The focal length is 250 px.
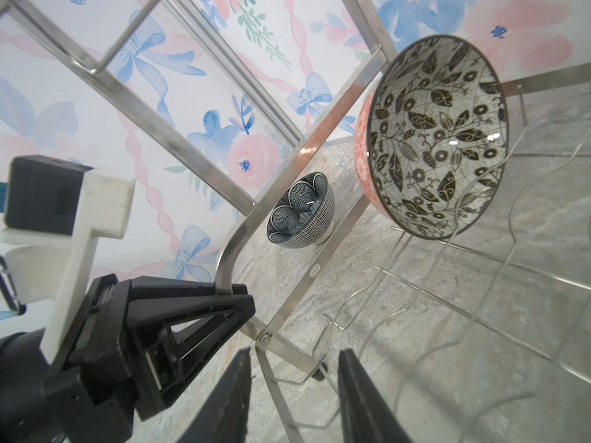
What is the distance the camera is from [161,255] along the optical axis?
550 mm

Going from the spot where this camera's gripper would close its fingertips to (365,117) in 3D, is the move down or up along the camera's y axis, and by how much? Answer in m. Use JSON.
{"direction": "up", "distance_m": 0.109}

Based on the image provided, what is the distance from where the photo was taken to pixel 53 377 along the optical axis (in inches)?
4.14

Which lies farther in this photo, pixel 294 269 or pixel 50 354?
pixel 294 269

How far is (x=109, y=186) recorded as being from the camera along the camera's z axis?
12.3cm

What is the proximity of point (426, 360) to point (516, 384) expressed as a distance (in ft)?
0.168

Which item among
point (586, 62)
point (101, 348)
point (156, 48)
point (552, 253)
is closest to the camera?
point (101, 348)

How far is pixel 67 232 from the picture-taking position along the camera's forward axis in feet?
0.385

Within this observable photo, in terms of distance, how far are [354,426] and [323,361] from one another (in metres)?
0.190

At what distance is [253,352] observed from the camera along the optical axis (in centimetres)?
32.8

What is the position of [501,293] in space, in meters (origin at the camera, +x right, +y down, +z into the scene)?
(0.147, 0.048, 0.179)

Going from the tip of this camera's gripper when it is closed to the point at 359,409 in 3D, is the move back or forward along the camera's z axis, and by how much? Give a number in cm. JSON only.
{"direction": "back", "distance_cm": 2.9}

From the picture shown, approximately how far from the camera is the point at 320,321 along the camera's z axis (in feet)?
0.918

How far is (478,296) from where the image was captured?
0.187 meters

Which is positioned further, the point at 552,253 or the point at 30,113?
the point at 30,113

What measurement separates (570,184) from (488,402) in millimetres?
160

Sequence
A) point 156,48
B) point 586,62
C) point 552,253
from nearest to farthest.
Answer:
point 552,253 → point 586,62 → point 156,48

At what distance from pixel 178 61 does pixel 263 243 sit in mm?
406

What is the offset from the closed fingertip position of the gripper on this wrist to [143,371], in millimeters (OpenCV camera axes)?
(-83, 29, 44)

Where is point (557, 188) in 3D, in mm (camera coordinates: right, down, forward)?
(200, -23, 191)

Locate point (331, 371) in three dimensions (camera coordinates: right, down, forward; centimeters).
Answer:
(3.4, 13.3, 23.4)

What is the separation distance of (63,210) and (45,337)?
60mm

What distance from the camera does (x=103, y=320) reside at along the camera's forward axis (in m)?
0.133

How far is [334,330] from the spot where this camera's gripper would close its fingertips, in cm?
17.9

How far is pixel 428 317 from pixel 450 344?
0.025m

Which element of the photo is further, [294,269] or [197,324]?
[294,269]

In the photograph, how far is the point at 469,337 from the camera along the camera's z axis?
176 millimetres
